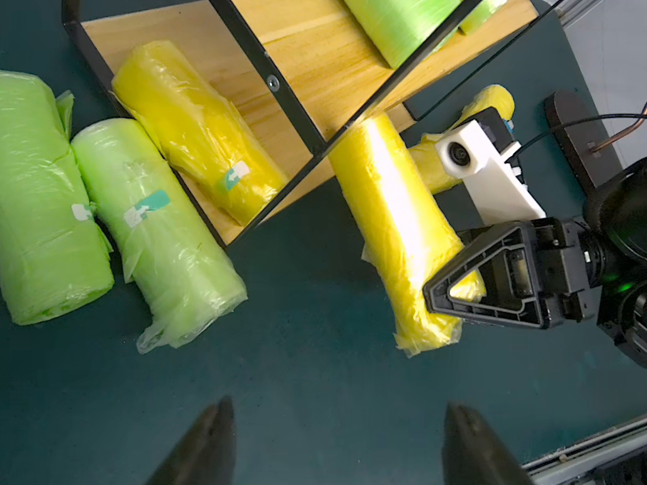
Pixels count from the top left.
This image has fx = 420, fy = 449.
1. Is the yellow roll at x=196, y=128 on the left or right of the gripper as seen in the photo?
left
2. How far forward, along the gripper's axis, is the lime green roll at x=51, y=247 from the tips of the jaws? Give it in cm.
12.5
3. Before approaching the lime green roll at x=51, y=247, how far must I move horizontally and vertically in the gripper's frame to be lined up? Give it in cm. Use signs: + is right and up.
(-15.5, -3.8)
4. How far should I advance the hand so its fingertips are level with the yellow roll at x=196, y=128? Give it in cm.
20.6
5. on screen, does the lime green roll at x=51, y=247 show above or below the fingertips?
above
